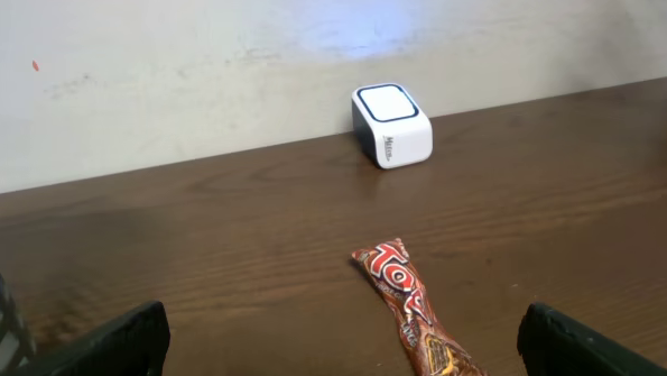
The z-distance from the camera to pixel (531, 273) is 33 cm.
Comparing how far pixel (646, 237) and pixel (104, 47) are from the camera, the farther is pixel (104, 47).
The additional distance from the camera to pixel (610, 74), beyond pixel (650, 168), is 28 cm.
